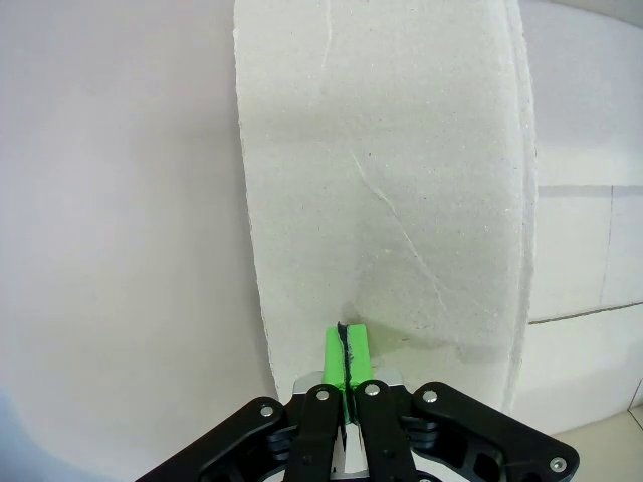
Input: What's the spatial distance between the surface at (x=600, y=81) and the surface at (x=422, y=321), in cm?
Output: 20.7 centimeters
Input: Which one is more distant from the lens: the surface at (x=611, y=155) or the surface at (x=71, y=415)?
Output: the surface at (x=71, y=415)
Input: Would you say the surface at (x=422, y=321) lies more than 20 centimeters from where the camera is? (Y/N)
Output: N
